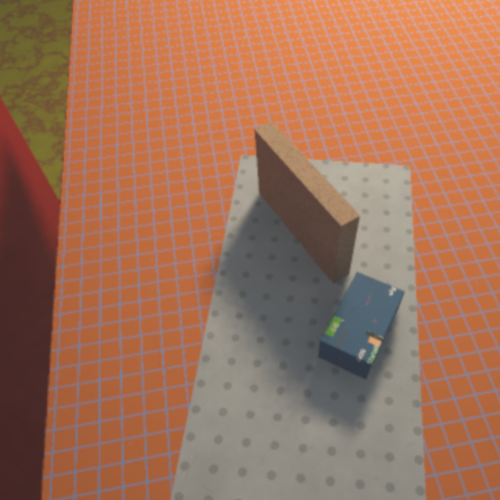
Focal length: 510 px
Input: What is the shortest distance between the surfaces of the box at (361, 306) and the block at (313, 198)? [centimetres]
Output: 1.8
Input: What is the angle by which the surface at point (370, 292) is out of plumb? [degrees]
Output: 90
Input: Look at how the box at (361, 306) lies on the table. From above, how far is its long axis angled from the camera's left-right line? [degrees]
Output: 60
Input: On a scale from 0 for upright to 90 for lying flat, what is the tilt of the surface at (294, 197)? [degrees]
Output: 0
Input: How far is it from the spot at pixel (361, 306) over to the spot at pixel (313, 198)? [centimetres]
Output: 11.3
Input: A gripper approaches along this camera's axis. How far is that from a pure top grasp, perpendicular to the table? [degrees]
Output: 36
